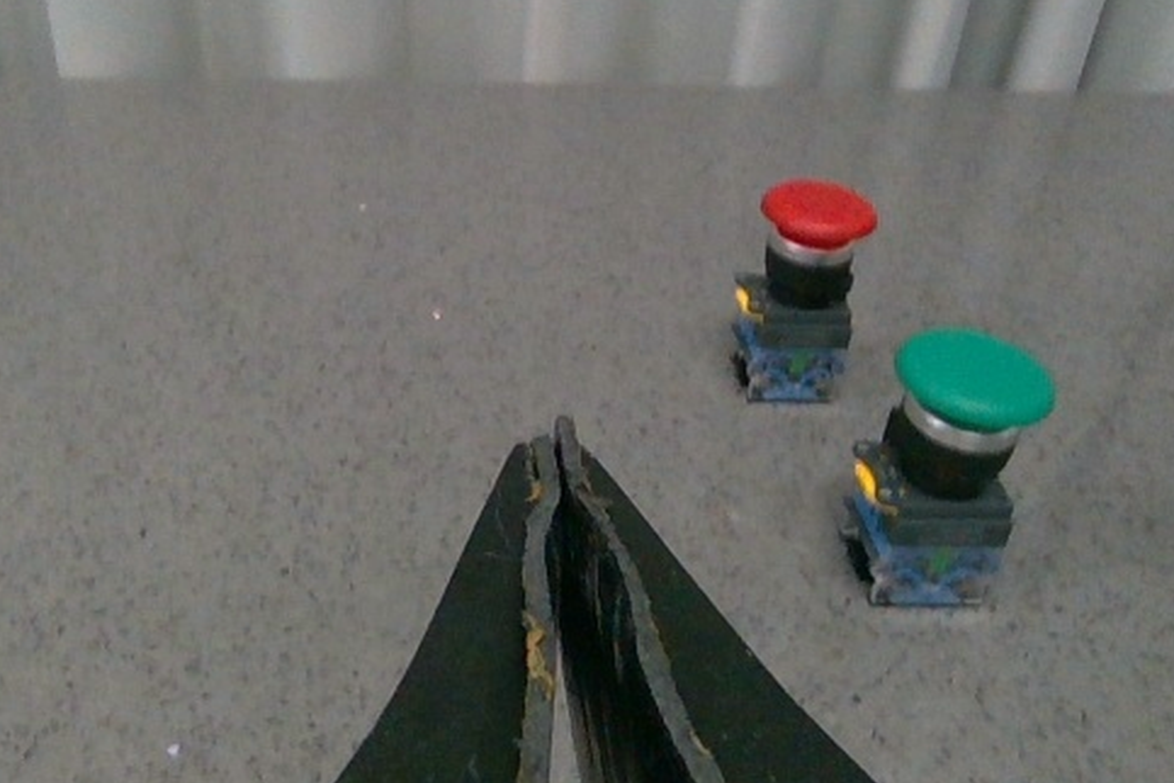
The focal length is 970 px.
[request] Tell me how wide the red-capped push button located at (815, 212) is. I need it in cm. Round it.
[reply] 4cm
